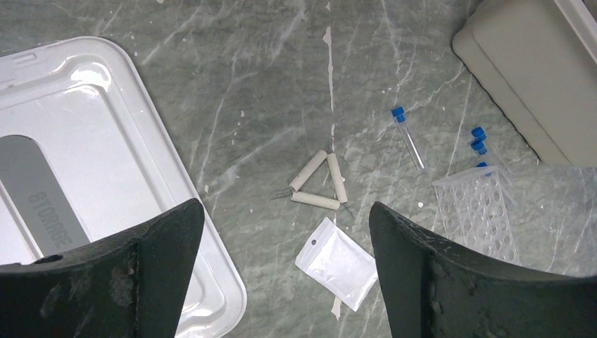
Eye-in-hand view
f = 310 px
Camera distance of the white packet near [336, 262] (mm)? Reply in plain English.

The distance from the camera to the white packet near [336, 262] is 327 millimeters.

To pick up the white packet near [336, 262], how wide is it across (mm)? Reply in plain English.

Measured across, the white packet near [336, 262] comes to 57 millimeters.

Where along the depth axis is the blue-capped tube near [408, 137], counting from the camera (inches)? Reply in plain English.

The z-distance from the camera to the blue-capped tube near [408, 137] is 14.7 inches.

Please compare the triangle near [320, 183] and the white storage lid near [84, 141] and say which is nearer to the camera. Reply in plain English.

Of the white storage lid near [84, 141] and the triangle near [320, 183], the one nearer the lens is the white storage lid.

